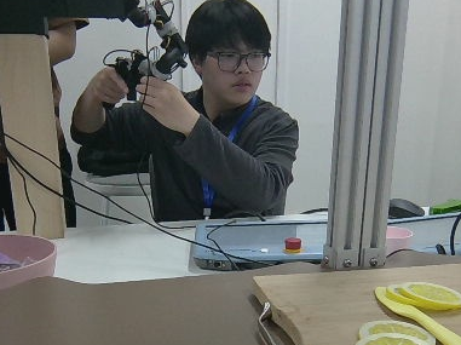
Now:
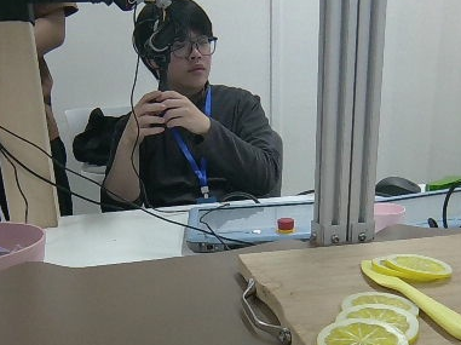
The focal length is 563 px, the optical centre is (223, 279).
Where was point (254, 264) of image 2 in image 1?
[269, 287]
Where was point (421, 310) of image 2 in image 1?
[438, 341]
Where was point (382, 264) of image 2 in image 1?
[397, 292]
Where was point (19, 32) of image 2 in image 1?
[35, 45]
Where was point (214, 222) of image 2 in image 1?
[222, 239]
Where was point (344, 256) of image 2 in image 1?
[357, 281]
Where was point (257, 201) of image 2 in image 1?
[263, 219]
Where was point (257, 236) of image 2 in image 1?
[264, 255]
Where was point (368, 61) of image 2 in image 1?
[386, 90]
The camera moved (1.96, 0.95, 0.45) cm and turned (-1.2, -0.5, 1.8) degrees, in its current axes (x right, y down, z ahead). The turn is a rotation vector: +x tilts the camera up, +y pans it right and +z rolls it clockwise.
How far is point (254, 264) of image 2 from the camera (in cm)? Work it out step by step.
Match in image 1: (269, 287)
Lens distortion: small
With the camera's turn undone = (269, 287) rotated by (1.2, 0.5, -1.8) degrees = (274, 274)
Parallax in x = 274 - 254 = 20 px
Pixels from centre = 274 - 223 = 51 px
Depth = (focal length · move right - pixels from centre · move ahead) / parallax = (563 · 1.96 - 51 · 0.45) / 20 = (1103.48 - 22.95) / 20 = 1080.53 / 20 = 54.0 cm
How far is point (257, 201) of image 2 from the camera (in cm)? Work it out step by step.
Match in image 1: (263, 219)
Lens distortion: small
With the camera's turn undone = (263, 219) rotated by (1.2, 0.5, -1.8) degrees = (266, 206)
Parallax in x = 266 - 257 = 9 px, too small to triangulate
Depth ≈ 120.6 cm
